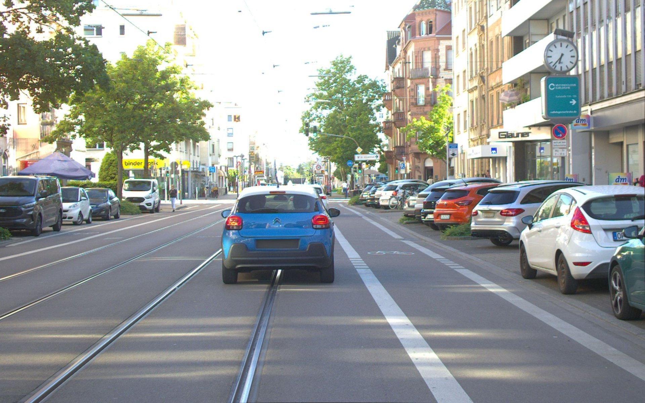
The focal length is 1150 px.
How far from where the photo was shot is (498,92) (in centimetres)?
7601

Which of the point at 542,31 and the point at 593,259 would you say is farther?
the point at 542,31

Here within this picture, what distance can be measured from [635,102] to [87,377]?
37.6 meters

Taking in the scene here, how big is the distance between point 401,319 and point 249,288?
13.0ft

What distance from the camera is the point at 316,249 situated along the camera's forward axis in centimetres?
1653

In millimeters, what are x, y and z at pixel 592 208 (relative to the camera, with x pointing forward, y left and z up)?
(15280, -3618, -144)

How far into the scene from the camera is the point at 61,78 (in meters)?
36.3

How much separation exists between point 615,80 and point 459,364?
38487 mm

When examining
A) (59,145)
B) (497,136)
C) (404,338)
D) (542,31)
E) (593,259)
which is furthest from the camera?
(497,136)

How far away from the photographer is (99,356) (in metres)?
10.2

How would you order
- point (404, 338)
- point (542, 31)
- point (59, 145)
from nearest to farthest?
point (404, 338) → point (542, 31) → point (59, 145)

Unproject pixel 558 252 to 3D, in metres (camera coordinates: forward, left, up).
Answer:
(16.28, -3.36, -0.77)

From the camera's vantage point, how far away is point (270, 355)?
10.1m

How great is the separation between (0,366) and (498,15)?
69076mm

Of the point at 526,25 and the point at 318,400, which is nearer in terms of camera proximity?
the point at 318,400

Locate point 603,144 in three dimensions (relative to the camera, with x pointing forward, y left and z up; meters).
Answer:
(48.61, -11.97, 2.22)

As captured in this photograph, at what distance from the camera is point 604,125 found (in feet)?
151

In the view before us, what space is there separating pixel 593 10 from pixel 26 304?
39.8m

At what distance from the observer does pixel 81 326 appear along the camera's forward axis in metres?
12.1

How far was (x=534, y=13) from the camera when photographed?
60362 mm

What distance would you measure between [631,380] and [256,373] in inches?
117

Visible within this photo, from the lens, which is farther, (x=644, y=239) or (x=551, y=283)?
(x=551, y=283)

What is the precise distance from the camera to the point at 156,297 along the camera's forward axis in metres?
15.2
